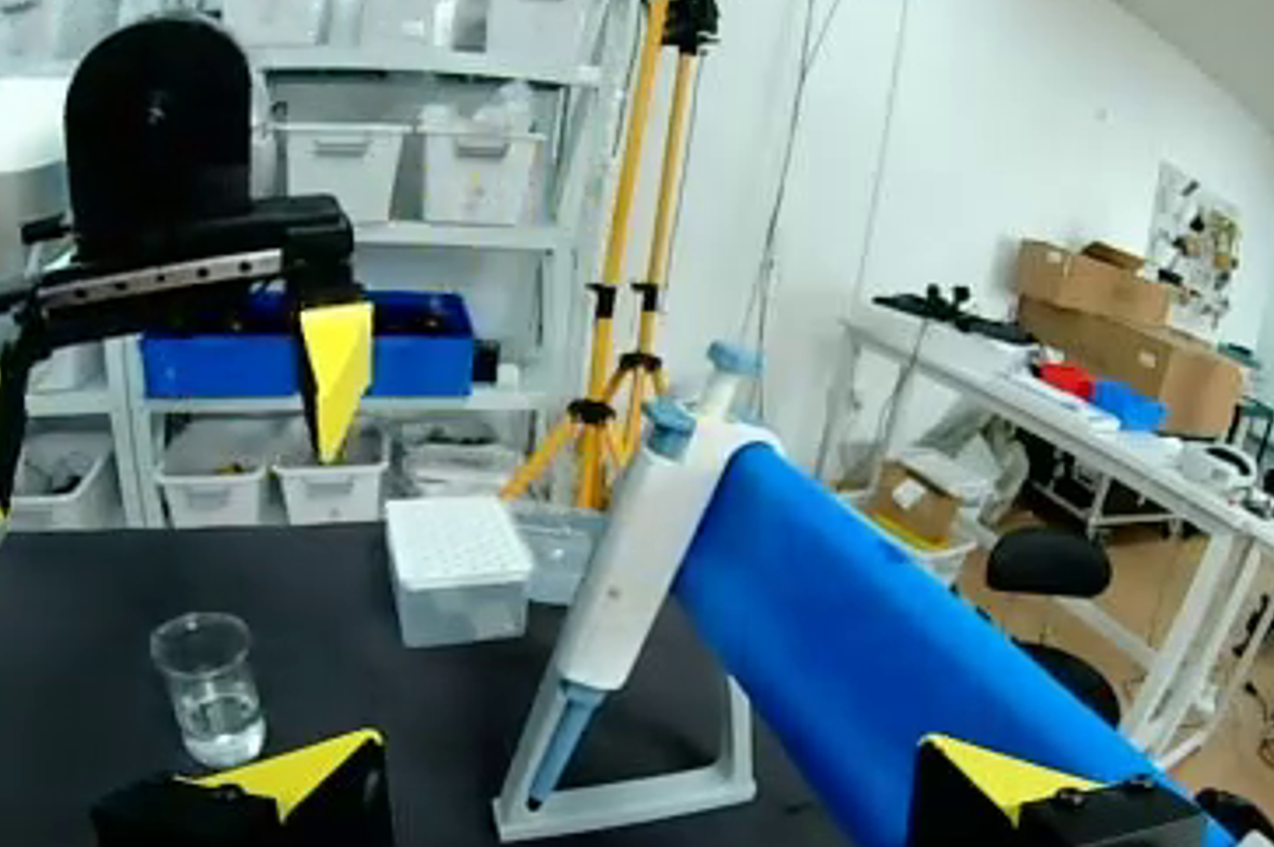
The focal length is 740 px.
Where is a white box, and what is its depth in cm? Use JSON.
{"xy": [456, 551], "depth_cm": 56.6}
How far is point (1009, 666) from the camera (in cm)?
16.1
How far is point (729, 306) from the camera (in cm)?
257.5
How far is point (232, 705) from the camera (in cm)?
38.3
